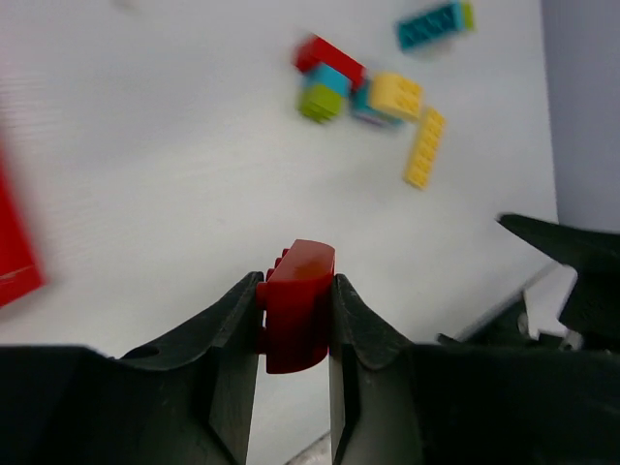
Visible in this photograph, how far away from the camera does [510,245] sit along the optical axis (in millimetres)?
583

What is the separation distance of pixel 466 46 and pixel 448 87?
68mm

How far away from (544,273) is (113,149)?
678mm

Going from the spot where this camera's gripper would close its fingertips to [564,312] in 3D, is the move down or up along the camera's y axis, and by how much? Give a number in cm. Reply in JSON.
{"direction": "down", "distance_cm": 3.3}

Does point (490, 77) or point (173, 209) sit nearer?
point (173, 209)

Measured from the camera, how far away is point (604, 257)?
21.4 cm

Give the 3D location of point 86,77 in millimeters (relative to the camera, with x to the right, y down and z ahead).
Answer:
(-155, -114, 264)

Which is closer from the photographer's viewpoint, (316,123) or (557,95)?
(316,123)

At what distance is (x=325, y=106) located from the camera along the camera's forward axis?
0.34m

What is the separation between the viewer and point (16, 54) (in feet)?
0.80

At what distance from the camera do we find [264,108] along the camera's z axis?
341mm

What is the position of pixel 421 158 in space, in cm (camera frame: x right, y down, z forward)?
(13.7, -9.4, 44.5)

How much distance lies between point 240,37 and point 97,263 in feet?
0.72

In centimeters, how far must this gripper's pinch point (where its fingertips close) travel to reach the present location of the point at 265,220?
20.7

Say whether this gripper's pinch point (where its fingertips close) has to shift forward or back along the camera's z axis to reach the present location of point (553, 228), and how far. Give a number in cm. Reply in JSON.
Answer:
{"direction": "forward", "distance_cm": 7.3}

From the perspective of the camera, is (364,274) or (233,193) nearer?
(233,193)

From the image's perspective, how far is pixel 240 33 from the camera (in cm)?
32.3

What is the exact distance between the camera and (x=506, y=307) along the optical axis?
1.916 feet

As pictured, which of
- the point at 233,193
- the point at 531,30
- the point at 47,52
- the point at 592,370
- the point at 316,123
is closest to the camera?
the point at 592,370

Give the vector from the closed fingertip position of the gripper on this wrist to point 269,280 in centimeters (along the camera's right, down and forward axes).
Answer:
(-0.6, -0.4, -3.1)

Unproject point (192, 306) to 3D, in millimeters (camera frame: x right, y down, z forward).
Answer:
(-96, 58, 320)

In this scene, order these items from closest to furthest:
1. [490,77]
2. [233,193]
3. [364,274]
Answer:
[233,193] → [364,274] → [490,77]

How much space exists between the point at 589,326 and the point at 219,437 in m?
0.25

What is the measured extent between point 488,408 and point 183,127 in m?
0.31

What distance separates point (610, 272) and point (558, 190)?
1.761ft

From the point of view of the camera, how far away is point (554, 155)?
26.28 inches

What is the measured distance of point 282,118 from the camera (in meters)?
0.35
